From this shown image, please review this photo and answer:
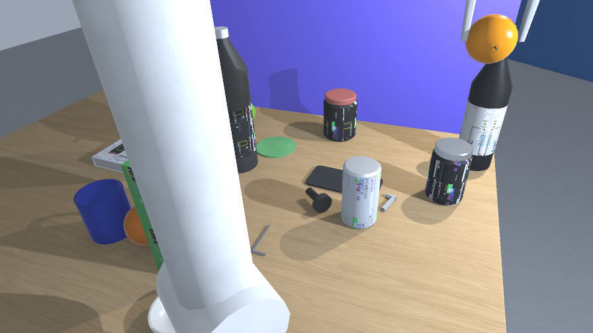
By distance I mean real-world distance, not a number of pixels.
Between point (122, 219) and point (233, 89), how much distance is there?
322 millimetres

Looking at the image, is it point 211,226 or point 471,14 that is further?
point 471,14

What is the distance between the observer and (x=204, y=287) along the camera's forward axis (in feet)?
1.043

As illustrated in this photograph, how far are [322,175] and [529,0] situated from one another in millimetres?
490

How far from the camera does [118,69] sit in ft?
0.701

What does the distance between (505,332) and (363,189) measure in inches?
11.10

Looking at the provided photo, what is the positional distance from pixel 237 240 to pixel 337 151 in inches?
24.82

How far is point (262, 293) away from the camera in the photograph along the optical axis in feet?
1.134

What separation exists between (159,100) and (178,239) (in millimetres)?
115

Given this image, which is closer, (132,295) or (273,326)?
(273,326)

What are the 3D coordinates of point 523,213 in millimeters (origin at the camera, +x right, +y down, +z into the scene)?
(968, 199, 1596)

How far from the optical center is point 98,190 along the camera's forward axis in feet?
2.307

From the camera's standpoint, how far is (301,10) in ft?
3.971

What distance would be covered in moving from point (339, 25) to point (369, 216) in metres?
0.749

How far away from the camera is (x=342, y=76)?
127.7 cm

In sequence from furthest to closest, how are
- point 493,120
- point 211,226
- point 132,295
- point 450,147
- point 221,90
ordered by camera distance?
point 493,120, point 450,147, point 132,295, point 211,226, point 221,90

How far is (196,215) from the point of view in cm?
27.5

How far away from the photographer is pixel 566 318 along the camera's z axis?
1179 millimetres

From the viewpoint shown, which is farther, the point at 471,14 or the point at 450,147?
the point at 450,147

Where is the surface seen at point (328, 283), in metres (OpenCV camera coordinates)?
(0.050, 0.185, 0.587)

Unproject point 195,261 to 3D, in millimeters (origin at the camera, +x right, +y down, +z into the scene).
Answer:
(-81, 76, 299)

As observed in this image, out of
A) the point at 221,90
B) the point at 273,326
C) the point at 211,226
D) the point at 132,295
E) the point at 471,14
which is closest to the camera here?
the point at 221,90

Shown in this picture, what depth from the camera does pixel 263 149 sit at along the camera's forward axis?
934 millimetres
